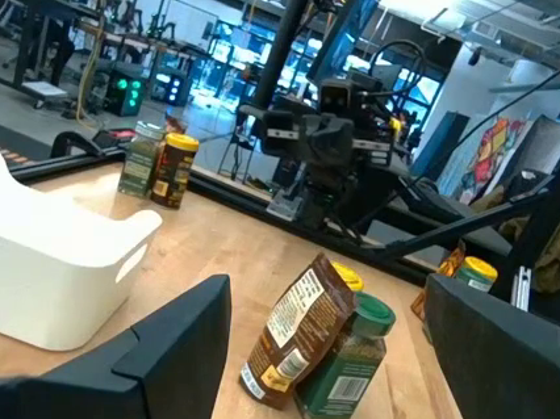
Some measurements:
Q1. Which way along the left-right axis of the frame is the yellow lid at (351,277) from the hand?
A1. Right.

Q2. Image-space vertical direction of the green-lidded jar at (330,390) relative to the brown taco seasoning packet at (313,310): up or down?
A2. Down.

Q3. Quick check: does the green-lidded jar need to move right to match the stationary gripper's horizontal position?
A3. Nope.

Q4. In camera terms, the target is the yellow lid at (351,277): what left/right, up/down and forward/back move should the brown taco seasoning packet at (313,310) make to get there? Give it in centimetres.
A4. 3.4 cm right, 2.2 cm up, 2.6 cm forward.

